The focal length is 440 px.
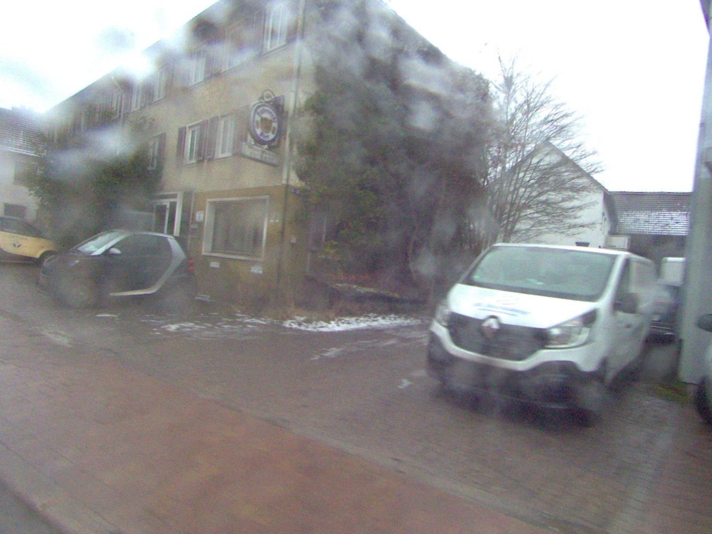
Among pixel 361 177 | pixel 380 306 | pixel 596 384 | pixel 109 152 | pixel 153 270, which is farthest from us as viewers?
pixel 109 152

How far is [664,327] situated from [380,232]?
7.41 metres

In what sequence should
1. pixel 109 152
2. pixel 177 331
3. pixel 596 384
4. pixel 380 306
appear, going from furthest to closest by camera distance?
pixel 109 152 > pixel 380 306 > pixel 177 331 > pixel 596 384

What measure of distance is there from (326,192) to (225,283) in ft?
12.7

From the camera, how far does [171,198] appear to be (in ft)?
46.7

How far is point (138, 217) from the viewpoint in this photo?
1502 centimetres

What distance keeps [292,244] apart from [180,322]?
344 cm

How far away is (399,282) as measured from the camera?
1301 cm

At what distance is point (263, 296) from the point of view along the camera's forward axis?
10.8 meters

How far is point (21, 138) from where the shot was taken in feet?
106

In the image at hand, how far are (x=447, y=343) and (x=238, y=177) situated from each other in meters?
9.24

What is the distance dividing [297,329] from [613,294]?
5.75 metres

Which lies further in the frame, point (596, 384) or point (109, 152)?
point (109, 152)

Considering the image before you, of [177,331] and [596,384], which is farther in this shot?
[177,331]

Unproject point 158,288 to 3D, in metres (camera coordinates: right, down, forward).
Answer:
(-4.08, 0.43, 9.32)

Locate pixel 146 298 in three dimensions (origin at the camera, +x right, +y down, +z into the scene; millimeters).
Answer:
(-4292, 625, 9266)

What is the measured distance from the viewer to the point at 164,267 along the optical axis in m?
9.37

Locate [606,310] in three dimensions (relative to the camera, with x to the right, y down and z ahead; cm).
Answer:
(260, 43, 442)

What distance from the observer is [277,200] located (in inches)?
429

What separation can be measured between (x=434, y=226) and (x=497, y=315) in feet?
30.8

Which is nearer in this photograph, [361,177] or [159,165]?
[361,177]

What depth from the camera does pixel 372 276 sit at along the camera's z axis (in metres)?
12.5

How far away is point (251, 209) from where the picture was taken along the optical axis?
12041mm
